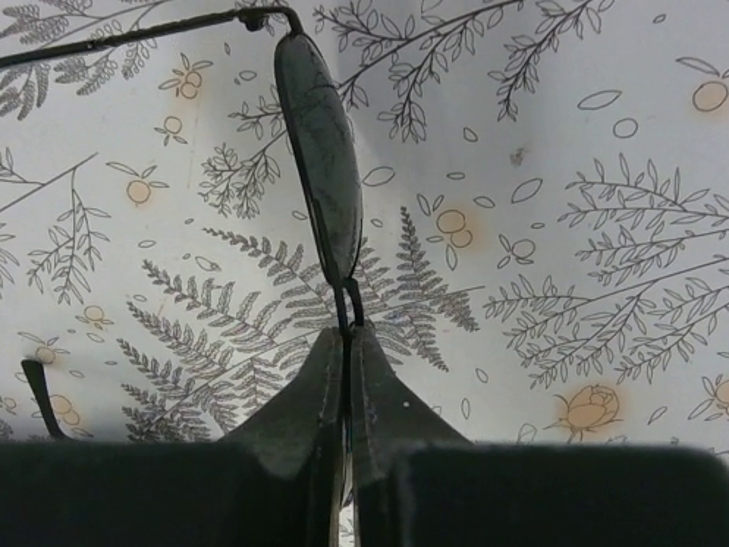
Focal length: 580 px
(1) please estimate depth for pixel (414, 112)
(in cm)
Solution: ~17.1cm
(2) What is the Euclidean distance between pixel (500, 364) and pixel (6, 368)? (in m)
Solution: ~0.201m
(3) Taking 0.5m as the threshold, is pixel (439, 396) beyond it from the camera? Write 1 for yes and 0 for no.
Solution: 0
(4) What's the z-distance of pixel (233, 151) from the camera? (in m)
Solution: ~0.184m
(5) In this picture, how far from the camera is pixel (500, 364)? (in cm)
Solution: ~20.0cm
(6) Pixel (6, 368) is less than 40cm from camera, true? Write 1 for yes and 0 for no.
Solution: 1
